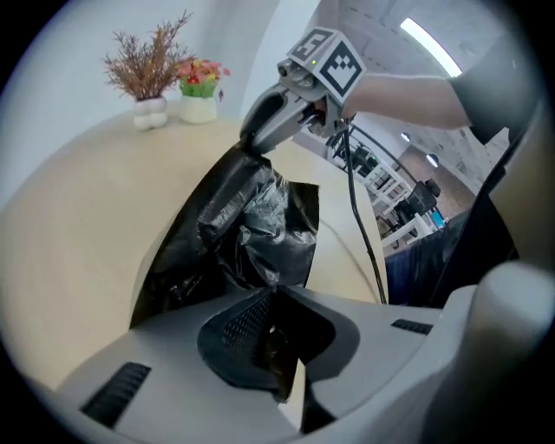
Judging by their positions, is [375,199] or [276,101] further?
[375,199]

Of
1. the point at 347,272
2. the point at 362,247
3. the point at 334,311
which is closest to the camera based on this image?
the point at 334,311

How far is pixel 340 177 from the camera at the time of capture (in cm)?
39.3

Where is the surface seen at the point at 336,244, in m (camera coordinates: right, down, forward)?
(0.107, 0.041, 0.222)

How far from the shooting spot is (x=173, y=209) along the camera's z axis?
0.516ft

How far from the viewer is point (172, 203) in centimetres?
16.1

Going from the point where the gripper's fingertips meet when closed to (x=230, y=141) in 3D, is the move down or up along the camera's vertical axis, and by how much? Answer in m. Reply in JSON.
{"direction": "up", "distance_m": 0.259}

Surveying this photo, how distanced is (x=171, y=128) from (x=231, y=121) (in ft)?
0.67

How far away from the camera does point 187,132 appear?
0.878 ft

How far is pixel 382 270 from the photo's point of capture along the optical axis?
22.2 centimetres

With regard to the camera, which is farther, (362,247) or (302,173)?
(302,173)

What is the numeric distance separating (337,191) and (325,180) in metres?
0.04

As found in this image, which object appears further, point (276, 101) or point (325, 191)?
point (325, 191)

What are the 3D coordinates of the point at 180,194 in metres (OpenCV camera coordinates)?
(-0.147, -0.041, 0.174)

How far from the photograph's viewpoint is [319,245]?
208 mm

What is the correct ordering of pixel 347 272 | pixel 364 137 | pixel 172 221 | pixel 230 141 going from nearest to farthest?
pixel 172 221 → pixel 347 272 → pixel 230 141 → pixel 364 137

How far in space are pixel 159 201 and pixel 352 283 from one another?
0.33m

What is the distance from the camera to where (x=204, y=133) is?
0.28m

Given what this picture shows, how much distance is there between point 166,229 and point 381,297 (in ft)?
1.21

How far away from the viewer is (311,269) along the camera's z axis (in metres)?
0.18

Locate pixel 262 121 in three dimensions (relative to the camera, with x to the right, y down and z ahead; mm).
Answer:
(-24, -169, 190)

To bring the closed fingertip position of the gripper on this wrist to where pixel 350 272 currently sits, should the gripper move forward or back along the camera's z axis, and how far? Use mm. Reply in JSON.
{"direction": "forward", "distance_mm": 87}

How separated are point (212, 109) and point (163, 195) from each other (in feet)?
1.07

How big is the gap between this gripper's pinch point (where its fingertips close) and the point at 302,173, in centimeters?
27.5

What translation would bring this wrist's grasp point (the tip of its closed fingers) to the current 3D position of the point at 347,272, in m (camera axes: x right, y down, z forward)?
(0.110, 0.033, 0.085)

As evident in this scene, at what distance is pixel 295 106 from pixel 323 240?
20.4 centimetres

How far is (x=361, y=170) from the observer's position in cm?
238.6
